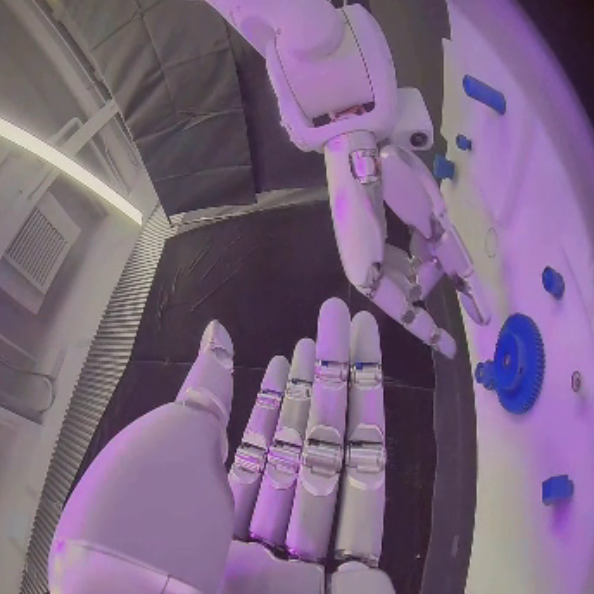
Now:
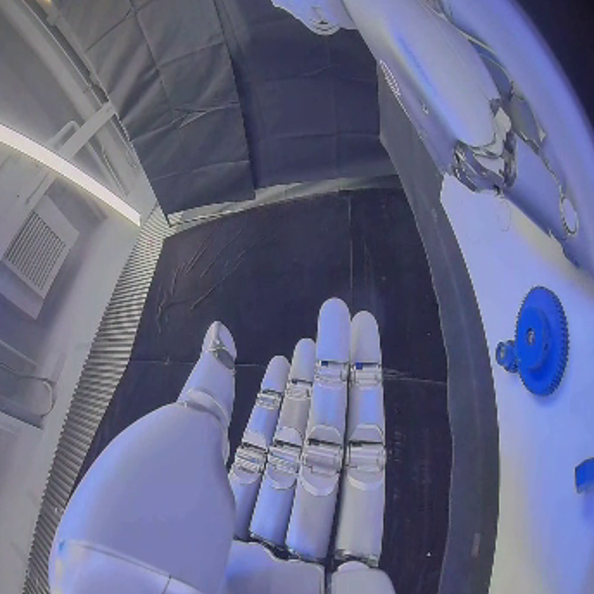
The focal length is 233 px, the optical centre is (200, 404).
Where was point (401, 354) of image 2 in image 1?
[395, 361]
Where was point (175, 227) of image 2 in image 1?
[176, 227]
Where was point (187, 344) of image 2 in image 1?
[187, 345]
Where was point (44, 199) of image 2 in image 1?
[46, 195]
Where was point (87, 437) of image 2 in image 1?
[86, 434]
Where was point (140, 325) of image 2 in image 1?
[141, 324]
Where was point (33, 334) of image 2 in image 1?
[33, 330]
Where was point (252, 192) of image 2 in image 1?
[254, 196]
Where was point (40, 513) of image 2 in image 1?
[39, 508]
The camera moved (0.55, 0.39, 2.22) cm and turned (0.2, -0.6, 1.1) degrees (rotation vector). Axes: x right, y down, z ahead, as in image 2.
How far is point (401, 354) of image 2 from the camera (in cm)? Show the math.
Same point in image 1: (395, 361)
Lens distortion: too large to triangulate
Estimated depth ≈ 55.4 cm
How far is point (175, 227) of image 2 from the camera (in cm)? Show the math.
Same point in image 1: (176, 227)
Lens distortion: too large to triangulate
Estimated depth ≈ 152.2 cm
